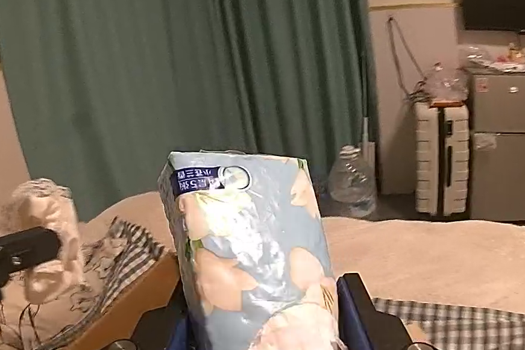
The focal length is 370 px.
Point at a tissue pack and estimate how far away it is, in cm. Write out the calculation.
Position in the image: (243, 215)
Edge pixels: (182, 282), (327, 250)
Apparent size = √((327 − 182)² + (282 − 250)²) = 148 px
Real size ≈ 4.4 cm
Depth = focal length × real size / apparent size = 370 × 4.4 / 148 = 11.0 cm
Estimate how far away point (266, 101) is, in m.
2.410
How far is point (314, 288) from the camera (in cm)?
10.3
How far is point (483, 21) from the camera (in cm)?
164.4
